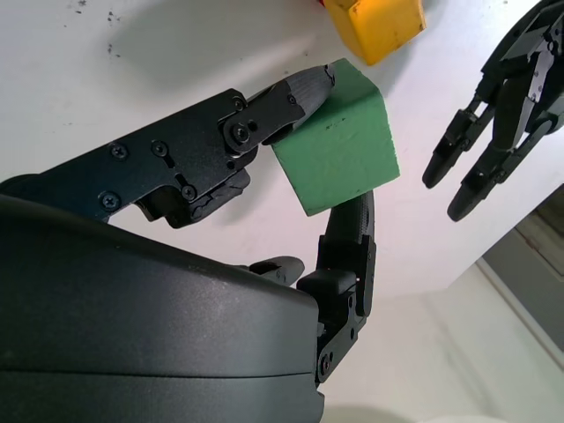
Q: Quick one: depth of pixel column 382, row 69?
A: 35.4 cm
Q: Please compute the straight-line distance between pixel column 180, row 307 and pixel column 515, row 370.
A: 102.8 cm
Q: how far behind pixel column 231, row 345, depth-wise, is pixel column 299, row 221?
A: 42.4 cm
